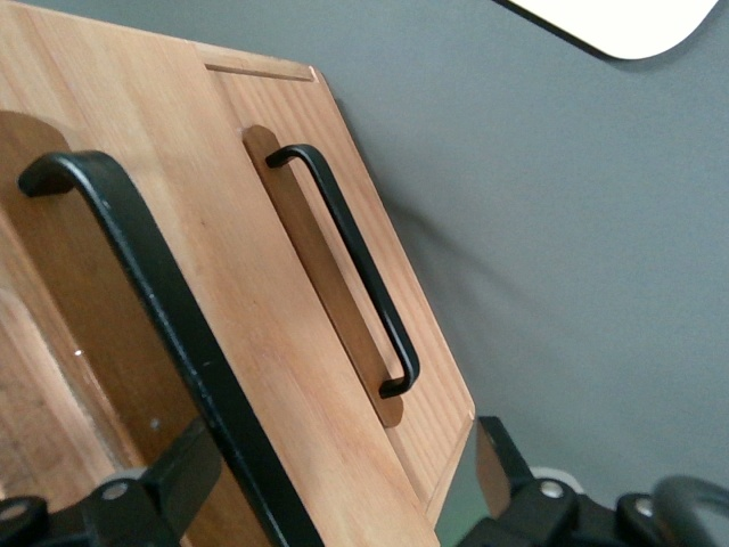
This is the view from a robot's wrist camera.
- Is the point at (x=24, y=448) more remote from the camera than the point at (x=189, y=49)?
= No
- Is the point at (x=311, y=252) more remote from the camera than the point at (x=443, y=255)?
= No
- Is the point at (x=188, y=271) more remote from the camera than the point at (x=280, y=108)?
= No
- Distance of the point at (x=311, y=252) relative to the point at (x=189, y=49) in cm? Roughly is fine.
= 12
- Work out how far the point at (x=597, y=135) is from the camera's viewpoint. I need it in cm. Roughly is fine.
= 30
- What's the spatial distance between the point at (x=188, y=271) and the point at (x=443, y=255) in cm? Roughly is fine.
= 25
